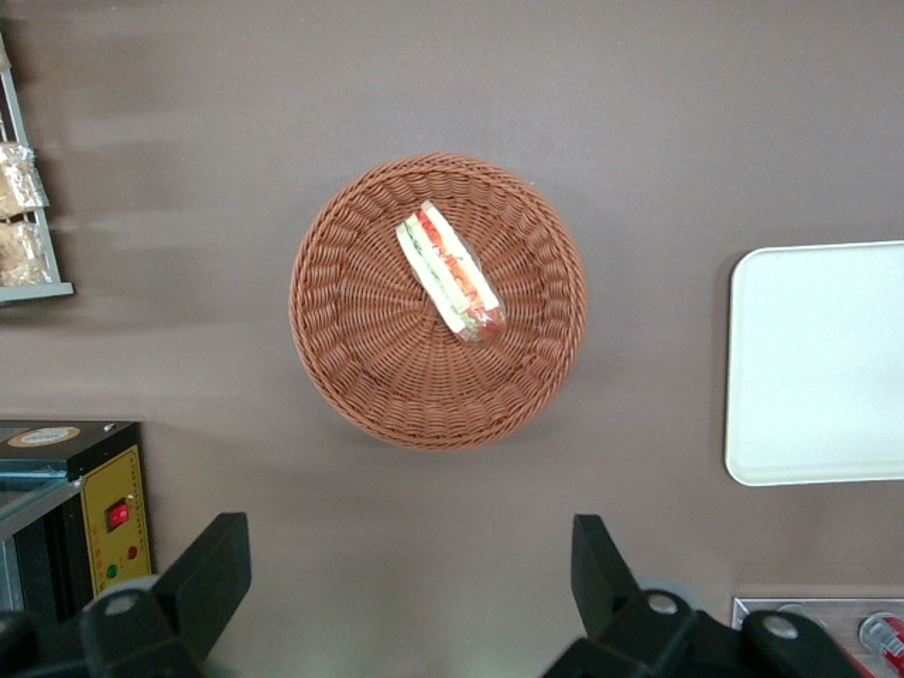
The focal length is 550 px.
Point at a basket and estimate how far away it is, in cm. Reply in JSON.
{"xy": [338, 355], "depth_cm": 58.2}
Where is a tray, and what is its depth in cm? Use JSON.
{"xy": [821, 367], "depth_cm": 59.7}
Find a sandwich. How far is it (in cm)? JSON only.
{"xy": [448, 273], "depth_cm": 48.5}
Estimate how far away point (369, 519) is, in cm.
64.1
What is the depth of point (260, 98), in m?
0.559
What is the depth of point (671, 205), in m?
0.570
